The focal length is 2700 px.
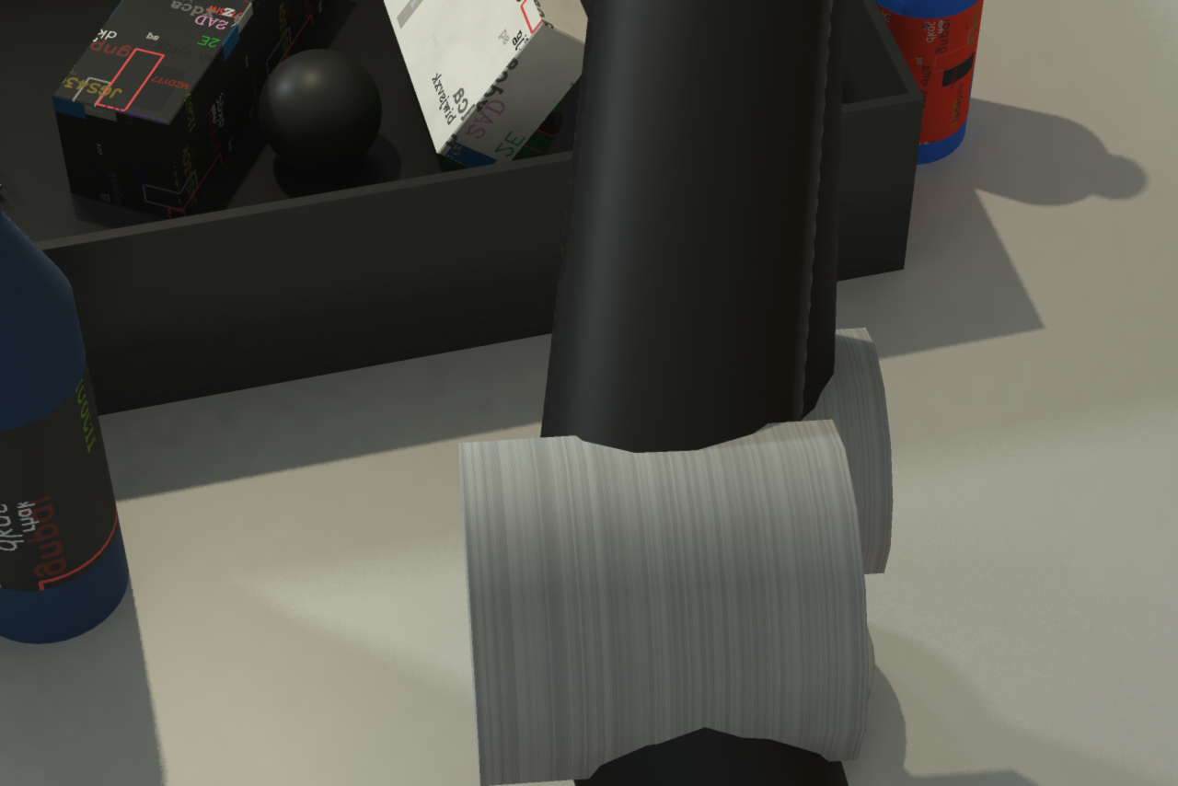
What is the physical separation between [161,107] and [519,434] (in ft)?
0.852

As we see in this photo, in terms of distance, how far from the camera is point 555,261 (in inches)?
53.72

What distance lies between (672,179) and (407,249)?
0.519m

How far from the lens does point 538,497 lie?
0.776 m

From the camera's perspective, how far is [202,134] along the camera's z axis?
1448 millimetres

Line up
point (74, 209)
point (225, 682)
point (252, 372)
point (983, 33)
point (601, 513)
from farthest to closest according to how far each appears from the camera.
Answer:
point (983, 33), point (74, 209), point (252, 372), point (225, 682), point (601, 513)

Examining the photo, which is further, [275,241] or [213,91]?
[213,91]

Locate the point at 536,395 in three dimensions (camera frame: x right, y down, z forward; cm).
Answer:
(-2.7, 0.1, 137.3)

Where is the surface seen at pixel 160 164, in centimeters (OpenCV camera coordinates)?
(-22.6, -12.1, 142.6)

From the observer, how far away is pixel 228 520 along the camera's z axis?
4.323 feet

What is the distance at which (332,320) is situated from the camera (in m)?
1.356

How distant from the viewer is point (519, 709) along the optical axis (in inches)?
30.22

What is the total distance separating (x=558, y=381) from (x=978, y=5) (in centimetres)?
67.1

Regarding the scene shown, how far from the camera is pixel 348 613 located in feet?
4.197

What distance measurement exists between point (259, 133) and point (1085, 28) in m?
0.480

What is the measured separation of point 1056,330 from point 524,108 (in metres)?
0.301

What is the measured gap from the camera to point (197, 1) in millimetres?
1468

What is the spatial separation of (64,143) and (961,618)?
54.0cm

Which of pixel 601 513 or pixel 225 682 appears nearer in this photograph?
pixel 601 513

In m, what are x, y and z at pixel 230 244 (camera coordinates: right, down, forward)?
(-0.173, -0.072, 1.301)

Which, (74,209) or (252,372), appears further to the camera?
(74,209)

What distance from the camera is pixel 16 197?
4.813 ft

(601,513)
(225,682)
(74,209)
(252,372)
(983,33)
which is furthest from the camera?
(983,33)
